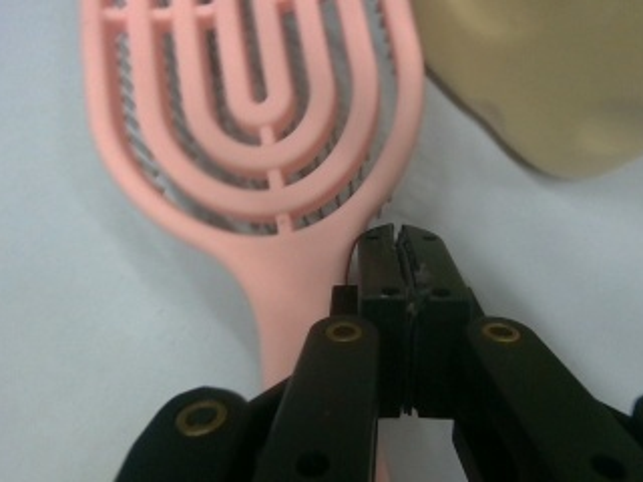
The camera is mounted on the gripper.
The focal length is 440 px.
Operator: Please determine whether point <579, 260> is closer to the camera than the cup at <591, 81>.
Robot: no
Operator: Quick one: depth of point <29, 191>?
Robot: 12.0 cm
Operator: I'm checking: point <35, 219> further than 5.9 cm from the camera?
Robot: yes
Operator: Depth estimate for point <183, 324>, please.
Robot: 11.3 cm
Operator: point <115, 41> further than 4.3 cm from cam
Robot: yes
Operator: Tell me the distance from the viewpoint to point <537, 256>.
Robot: 12.4 cm
